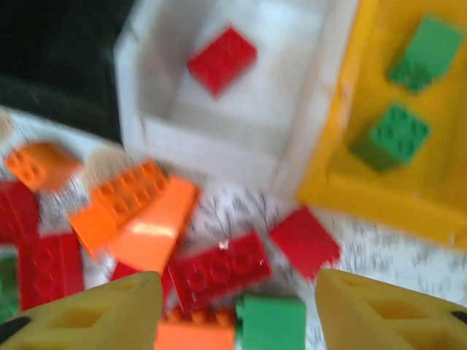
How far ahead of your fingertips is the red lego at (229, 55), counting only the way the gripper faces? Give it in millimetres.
~167 millimetres
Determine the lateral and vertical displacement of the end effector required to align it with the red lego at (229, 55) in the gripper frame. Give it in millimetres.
5 millimetres to the left, then 63 millimetres up
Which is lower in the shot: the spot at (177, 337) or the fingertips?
The spot at (177, 337)
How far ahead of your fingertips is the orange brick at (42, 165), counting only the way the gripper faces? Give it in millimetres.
~114 millimetres
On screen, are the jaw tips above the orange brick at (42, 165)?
No
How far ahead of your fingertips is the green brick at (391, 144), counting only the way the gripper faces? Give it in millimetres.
~103 millimetres
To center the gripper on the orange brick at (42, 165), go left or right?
Left
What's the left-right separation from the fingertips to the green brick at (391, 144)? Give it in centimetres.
10.0 centimetres to the right
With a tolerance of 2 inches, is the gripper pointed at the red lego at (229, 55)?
No
